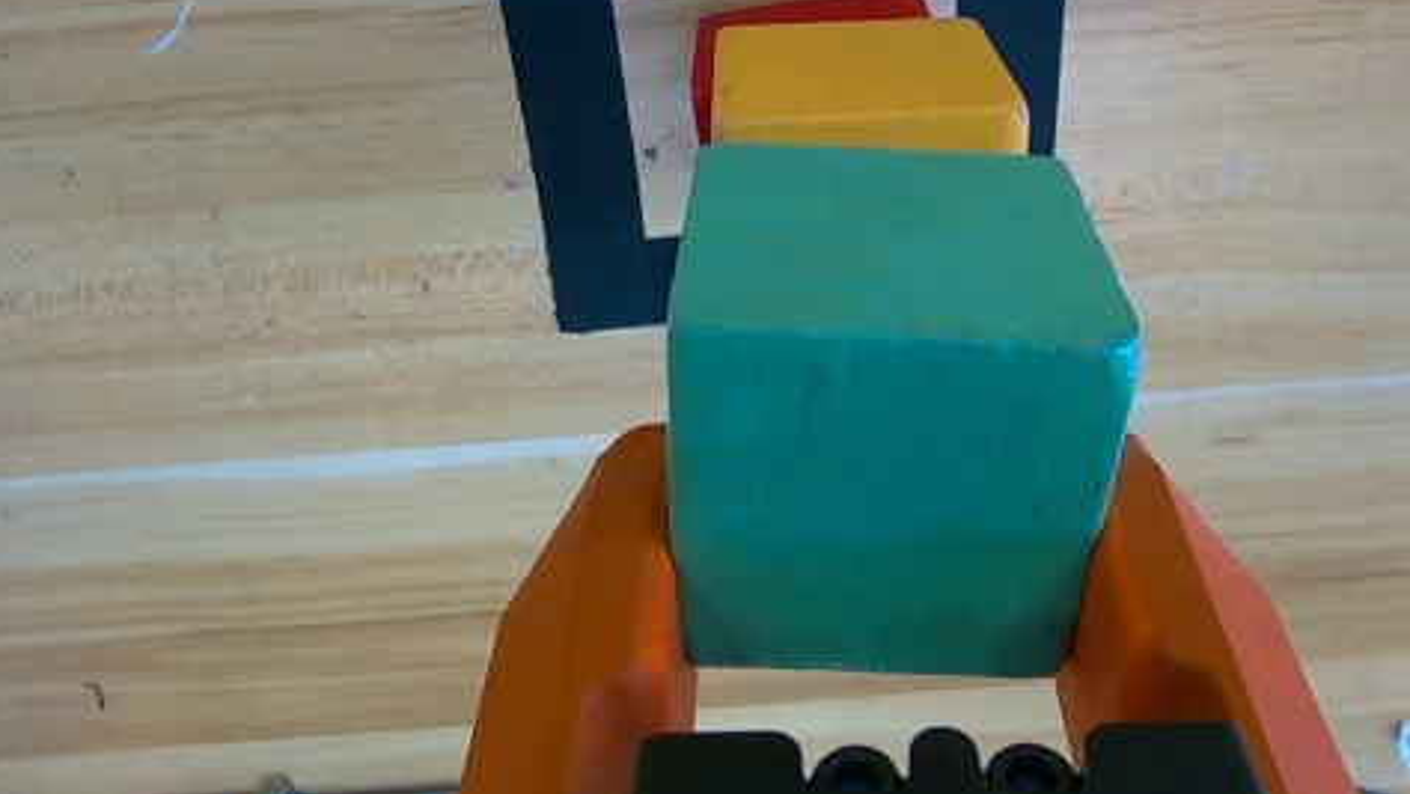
Operator: Planning a pinch grasp on the teal-green cube at (902, 328): how wide is it?
Robot: My estimate is 0.039 m.
Operator: Which one is farther, camera-wise: the yellow matte cube at (858, 81) or the teal-green cube at (902, 328)?
Robot: Probably the yellow matte cube.
Operator: Distance of the teal-green cube at (902, 328) relative to the yellow matte cube at (858, 81)?
Robot: Straight line: 0.062 m.
